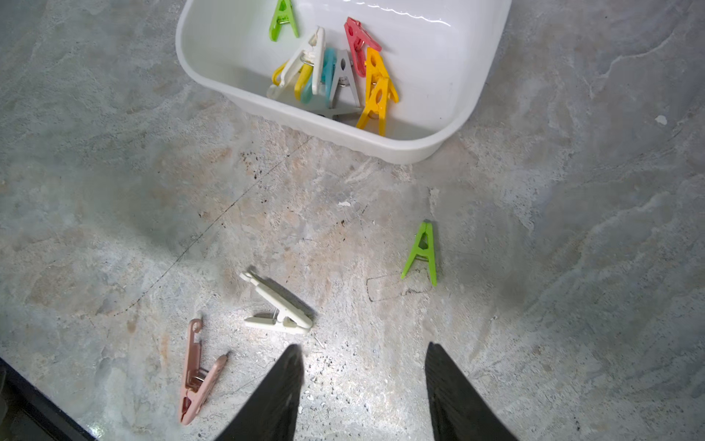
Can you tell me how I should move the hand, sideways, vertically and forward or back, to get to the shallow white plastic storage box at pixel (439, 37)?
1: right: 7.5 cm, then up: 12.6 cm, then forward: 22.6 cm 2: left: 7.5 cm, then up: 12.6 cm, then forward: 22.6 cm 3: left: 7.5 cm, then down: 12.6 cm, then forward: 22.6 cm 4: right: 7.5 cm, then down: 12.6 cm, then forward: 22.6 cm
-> 1
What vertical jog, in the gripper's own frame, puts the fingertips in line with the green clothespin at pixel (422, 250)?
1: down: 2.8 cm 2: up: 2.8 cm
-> 1
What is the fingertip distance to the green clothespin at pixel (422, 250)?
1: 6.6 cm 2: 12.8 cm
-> 2
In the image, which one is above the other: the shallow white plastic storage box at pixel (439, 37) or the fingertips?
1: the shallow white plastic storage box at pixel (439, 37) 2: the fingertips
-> 1
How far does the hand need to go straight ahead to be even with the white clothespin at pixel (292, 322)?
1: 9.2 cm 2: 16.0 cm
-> 1
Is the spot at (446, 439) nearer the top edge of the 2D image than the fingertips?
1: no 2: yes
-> 1
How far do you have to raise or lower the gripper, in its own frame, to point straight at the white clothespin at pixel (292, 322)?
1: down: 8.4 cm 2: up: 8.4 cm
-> 1
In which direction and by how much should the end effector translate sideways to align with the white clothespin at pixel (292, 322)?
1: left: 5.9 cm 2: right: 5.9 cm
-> 1
